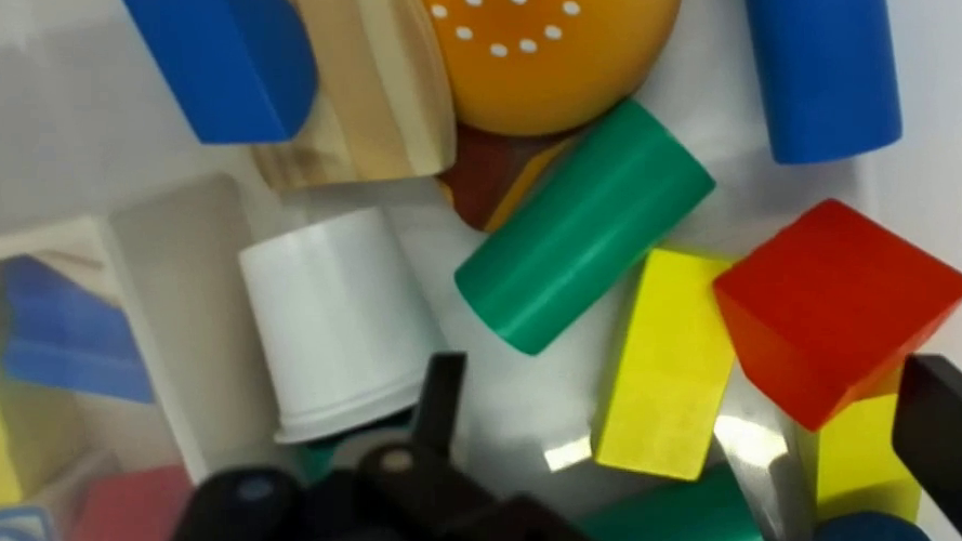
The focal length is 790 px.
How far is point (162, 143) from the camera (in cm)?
21.4
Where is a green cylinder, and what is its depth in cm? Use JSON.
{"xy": [632, 181], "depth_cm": 17.6}
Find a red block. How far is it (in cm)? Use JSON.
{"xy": [839, 298], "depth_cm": 18.0}
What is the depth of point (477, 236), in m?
0.218
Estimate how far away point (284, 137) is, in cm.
17.1
